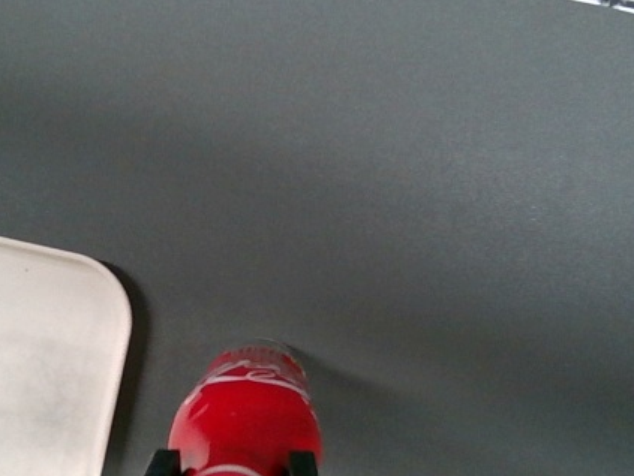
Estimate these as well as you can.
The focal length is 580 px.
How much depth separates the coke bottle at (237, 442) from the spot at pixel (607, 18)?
175 millimetres

